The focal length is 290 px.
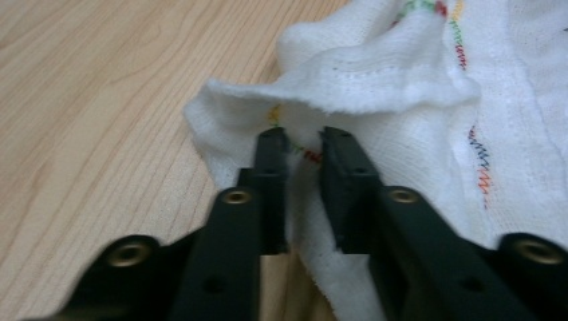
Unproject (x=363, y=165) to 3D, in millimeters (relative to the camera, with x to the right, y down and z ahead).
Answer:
(22, 1, 79)

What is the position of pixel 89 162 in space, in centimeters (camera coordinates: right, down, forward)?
(-8.1, 0.1, 12.0)

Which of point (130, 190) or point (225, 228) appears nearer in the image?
point (225, 228)

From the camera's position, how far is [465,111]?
0.355ft

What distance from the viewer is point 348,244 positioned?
0.259ft

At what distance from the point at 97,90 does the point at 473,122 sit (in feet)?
0.533

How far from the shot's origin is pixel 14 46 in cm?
14.4

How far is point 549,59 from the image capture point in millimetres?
137

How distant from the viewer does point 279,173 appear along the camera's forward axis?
0.249ft

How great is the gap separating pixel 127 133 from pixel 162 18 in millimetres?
70

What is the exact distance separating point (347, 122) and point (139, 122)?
0.296ft

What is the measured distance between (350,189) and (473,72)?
9.8cm

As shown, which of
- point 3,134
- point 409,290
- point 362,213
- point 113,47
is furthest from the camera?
point 113,47

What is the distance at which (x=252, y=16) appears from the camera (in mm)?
156

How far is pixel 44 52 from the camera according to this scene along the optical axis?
14.3 centimetres

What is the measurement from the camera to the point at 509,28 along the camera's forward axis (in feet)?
0.470

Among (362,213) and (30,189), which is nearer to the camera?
(362,213)

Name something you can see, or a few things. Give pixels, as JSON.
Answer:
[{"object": "cloth", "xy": [402, 86]}]
